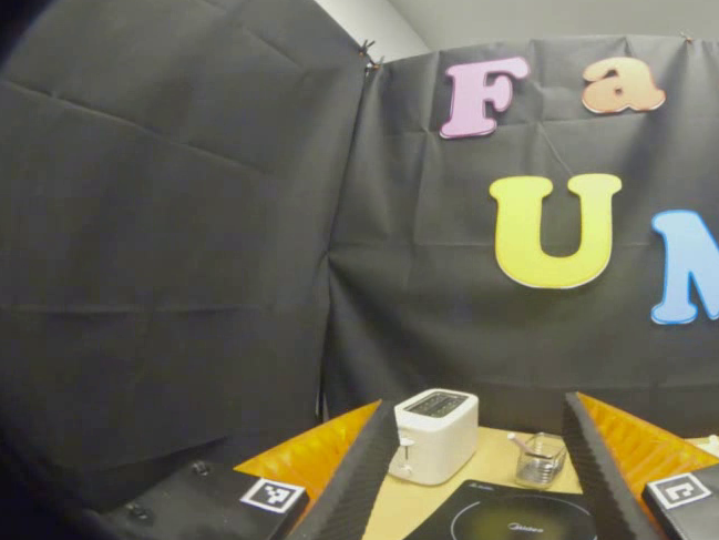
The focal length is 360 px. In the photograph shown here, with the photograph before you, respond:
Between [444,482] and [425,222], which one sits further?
[425,222]

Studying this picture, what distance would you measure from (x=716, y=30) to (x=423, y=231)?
2.809 metres

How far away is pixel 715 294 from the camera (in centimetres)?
52.4

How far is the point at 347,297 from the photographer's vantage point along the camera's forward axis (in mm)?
1110

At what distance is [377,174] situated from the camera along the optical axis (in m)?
1.143

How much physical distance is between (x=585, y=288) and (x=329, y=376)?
835mm

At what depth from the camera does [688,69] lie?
55.2 centimetres

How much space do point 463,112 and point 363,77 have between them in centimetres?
55.2

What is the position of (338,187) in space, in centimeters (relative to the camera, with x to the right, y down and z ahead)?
(-8.1, -30.9, 117.5)

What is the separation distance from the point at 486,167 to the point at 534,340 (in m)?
0.576

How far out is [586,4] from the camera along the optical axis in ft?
4.724

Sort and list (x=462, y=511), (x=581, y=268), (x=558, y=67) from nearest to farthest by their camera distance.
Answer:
(x=462, y=511) < (x=581, y=268) < (x=558, y=67)

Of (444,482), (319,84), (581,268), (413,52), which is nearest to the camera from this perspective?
(444,482)

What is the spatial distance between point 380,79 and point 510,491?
158.2cm

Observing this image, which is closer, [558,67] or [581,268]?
[581,268]

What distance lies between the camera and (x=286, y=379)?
93.7 cm

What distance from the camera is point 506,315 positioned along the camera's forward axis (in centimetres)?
85.2

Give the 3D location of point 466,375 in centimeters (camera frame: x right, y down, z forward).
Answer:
(27.8, 33.4, 90.3)

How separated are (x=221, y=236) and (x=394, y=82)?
96.6cm

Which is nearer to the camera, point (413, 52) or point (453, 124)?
point (453, 124)

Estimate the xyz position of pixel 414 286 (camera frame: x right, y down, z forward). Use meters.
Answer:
(0.157, 0.055, 1.006)

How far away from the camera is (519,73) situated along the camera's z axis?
93.2 centimetres

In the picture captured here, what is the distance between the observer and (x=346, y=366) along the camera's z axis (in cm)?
108.8
